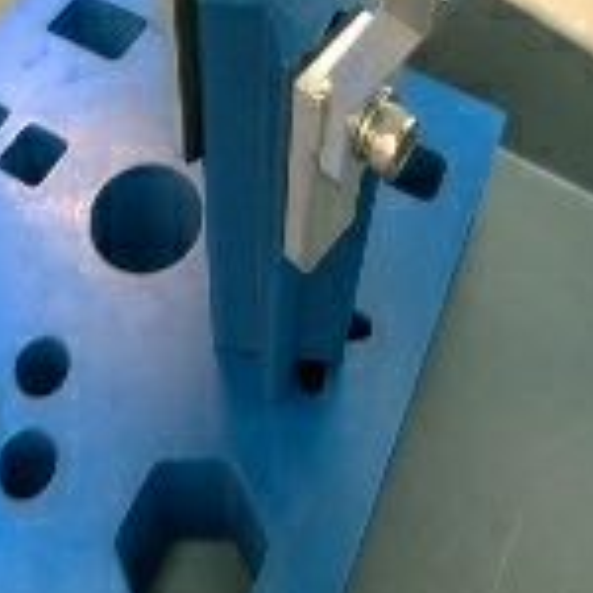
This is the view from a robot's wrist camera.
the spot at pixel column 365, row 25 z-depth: 11 cm
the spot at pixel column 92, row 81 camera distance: 26 cm
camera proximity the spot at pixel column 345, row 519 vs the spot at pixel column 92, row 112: the spot at pixel column 345, row 519
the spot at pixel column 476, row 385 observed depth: 26 cm
